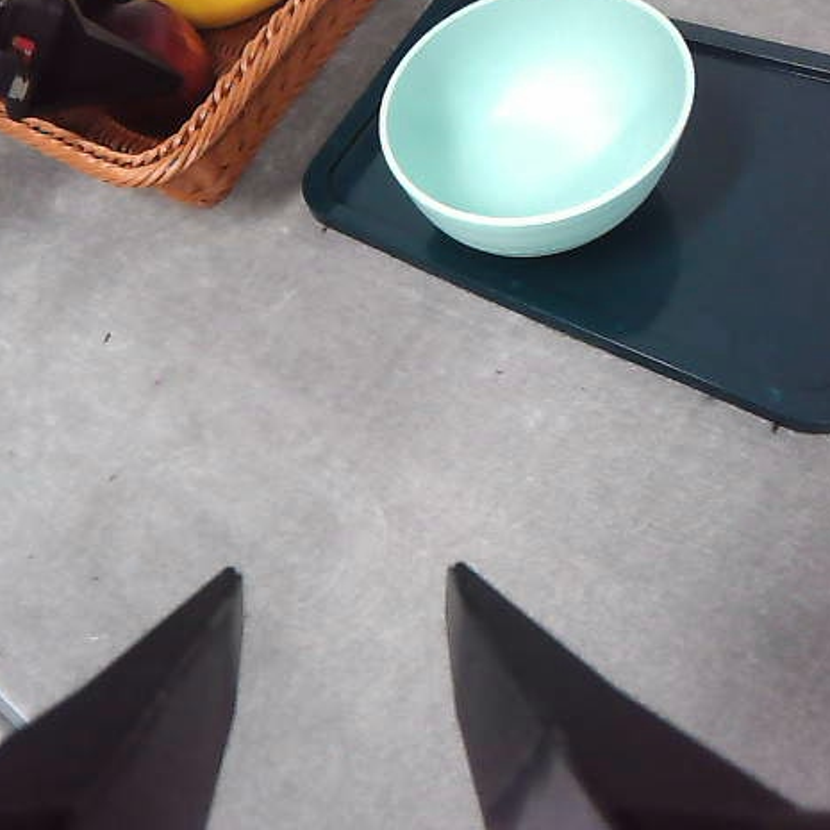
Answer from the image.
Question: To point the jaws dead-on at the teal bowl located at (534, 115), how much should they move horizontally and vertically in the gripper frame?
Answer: right: 8.8 centimetres, up: 6.0 centimetres

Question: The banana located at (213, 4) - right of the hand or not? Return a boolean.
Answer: false

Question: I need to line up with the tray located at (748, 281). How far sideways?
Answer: right: 16.0 centimetres

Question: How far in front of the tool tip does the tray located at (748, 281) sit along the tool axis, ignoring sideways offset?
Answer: approx. 21.0 centimetres

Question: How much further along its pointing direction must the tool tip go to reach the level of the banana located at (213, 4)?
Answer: approx. 37.5 centimetres

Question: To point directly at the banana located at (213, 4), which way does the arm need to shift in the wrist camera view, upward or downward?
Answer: up

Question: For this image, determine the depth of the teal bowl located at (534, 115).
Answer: approx. 36.8 centimetres

